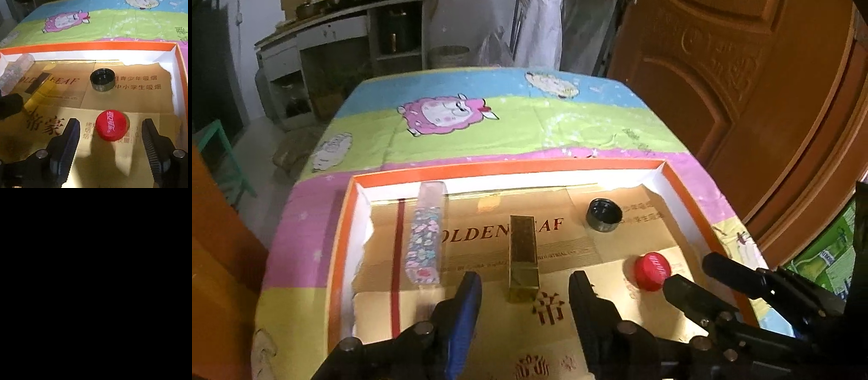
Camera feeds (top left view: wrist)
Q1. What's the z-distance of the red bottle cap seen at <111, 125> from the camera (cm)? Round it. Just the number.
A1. 15

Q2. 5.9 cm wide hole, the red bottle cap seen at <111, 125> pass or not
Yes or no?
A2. Yes.

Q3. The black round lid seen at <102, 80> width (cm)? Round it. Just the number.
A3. 3

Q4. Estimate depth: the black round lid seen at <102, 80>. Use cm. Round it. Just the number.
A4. 19

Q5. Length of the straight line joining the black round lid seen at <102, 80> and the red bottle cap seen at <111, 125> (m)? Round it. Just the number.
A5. 0.06

